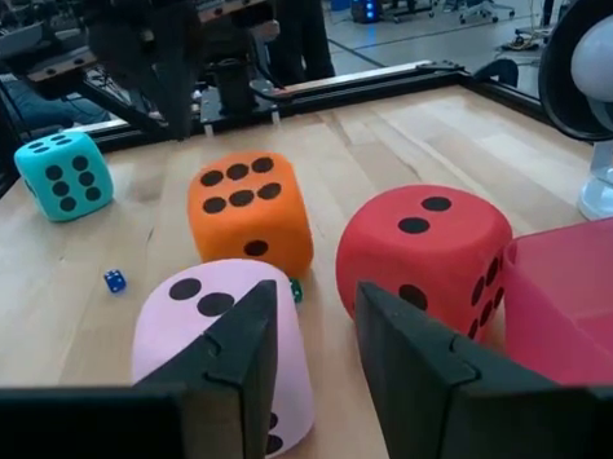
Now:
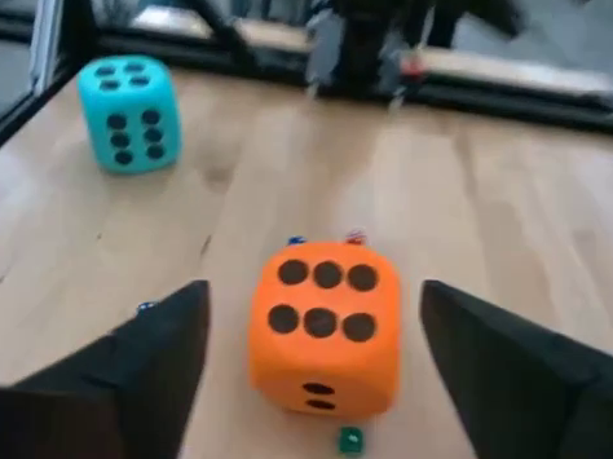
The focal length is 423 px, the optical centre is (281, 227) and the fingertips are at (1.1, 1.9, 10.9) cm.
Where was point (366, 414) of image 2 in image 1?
[300, 266]
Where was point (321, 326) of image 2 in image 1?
[243, 199]
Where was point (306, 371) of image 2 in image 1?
[239, 225]
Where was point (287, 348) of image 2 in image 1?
[222, 219]
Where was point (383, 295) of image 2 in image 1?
[280, 170]
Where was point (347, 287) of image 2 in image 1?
[251, 175]
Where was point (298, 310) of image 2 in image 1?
[223, 197]
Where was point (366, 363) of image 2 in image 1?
[282, 210]
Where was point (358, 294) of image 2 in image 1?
[262, 174]
